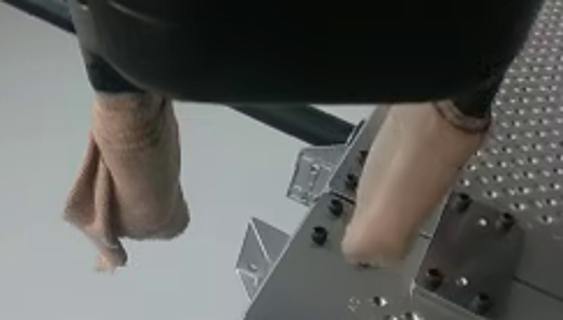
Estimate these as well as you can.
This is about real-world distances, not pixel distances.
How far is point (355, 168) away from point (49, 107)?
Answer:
about 1.25 meters
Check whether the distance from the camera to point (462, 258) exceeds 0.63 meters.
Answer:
no
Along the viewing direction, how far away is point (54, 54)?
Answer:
about 1.75 meters
